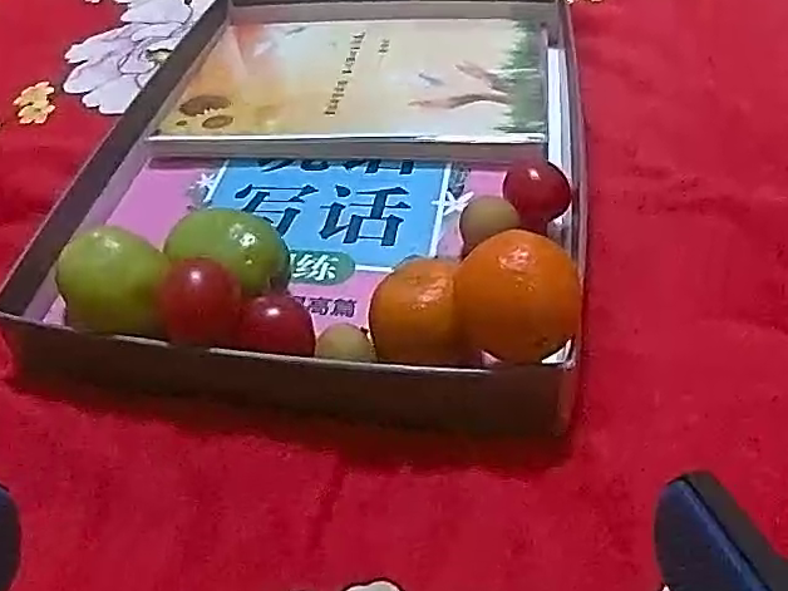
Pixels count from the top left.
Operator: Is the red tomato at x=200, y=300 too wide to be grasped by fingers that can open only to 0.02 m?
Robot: yep
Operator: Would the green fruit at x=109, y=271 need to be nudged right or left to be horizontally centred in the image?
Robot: right
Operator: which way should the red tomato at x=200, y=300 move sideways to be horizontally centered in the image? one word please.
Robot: right
